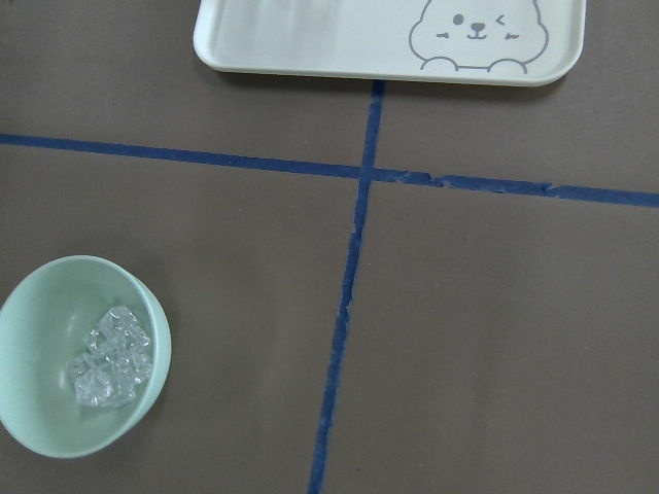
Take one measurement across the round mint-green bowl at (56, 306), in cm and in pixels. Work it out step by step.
Actual size ≈ 13.4 cm
Edges: (85, 256), (85, 454)
Size in pixels = 454 − 256 = 198 px
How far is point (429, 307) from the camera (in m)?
0.338
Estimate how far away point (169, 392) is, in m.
0.365
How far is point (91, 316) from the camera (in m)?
0.379
